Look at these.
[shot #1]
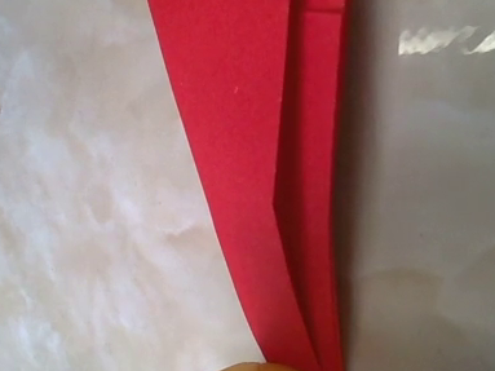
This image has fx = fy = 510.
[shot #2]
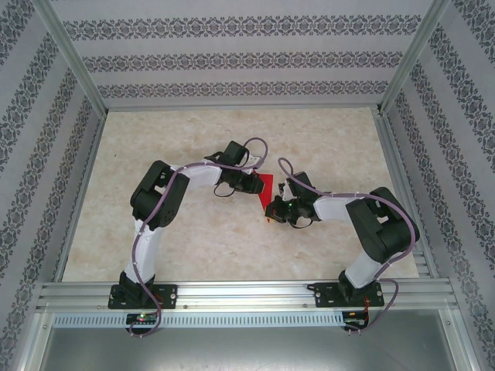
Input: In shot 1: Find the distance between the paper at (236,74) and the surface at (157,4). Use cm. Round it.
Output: Approximately 2 cm.
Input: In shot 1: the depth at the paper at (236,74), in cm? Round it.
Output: Approximately 7 cm.
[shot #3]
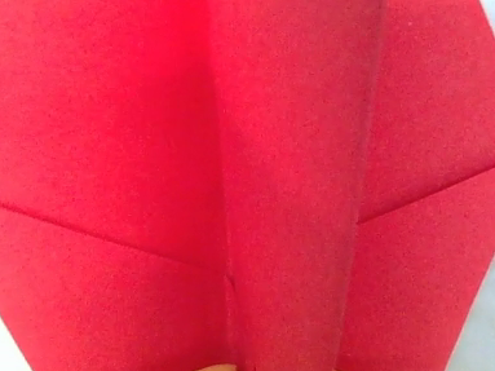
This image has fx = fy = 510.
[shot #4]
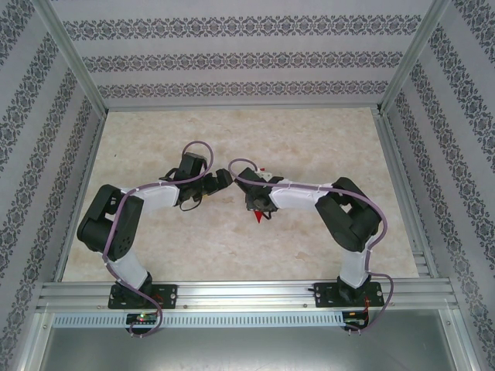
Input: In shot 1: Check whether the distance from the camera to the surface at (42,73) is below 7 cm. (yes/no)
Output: No.
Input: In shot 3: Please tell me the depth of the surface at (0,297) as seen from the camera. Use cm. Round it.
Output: Approximately 9 cm.
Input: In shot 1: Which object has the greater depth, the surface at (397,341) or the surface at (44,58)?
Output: The surface at (44,58).
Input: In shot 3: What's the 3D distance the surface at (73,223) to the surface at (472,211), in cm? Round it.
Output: Approximately 7 cm.
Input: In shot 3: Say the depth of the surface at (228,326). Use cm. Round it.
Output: Approximately 9 cm.
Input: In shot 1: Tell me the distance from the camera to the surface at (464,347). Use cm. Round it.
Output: Approximately 6 cm.
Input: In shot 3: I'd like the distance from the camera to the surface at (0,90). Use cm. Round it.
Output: Approximately 9 cm.
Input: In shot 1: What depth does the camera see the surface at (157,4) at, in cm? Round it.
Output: Approximately 8 cm.
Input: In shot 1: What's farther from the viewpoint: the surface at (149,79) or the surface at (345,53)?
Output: The surface at (149,79).
